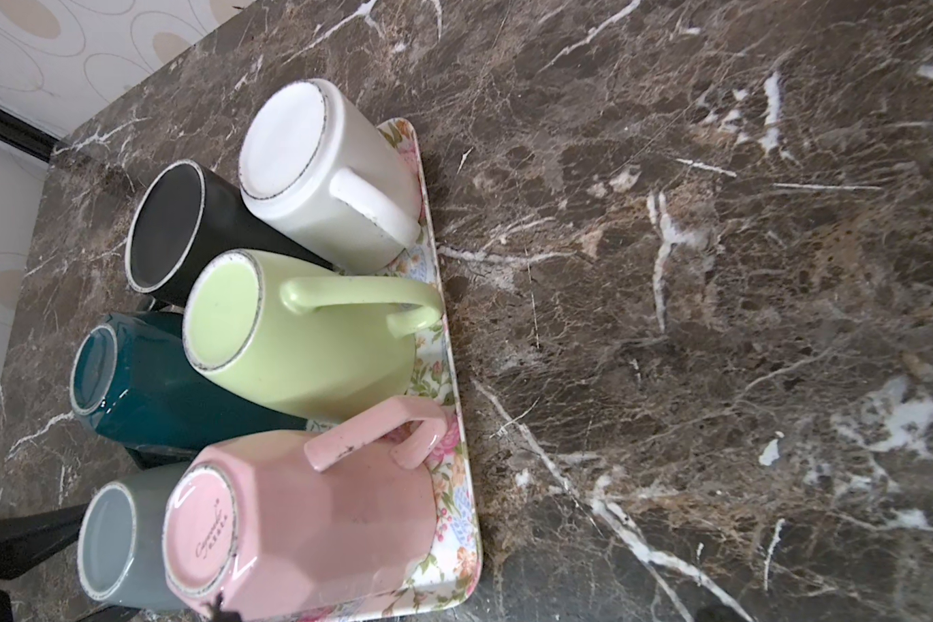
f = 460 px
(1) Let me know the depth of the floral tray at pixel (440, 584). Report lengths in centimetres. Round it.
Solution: 25cm, roughly.
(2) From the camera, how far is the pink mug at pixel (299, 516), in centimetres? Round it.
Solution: Its depth is about 18cm.
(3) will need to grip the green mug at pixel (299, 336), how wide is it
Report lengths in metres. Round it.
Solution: Around 0.07m across.
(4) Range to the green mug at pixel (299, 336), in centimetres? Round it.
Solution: Maybe 21cm.
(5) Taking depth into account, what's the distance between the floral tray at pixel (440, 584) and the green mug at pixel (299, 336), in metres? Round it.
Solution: 0.14m
